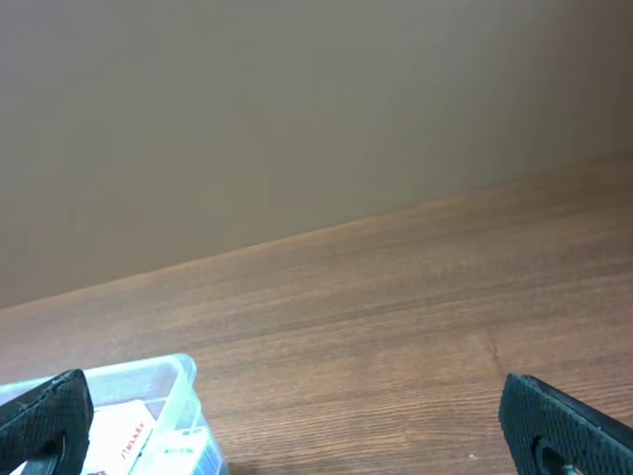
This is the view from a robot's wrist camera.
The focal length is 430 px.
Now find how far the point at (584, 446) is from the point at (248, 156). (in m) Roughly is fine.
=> Straight line: 0.56 m.
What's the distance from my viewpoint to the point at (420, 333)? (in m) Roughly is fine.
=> Estimated at 0.38 m.
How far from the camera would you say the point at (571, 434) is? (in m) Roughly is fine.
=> Roughly 0.07 m.
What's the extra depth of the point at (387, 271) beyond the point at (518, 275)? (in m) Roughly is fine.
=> That's about 0.07 m.
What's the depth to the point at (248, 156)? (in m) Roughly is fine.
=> Roughly 0.59 m from the viewpoint.
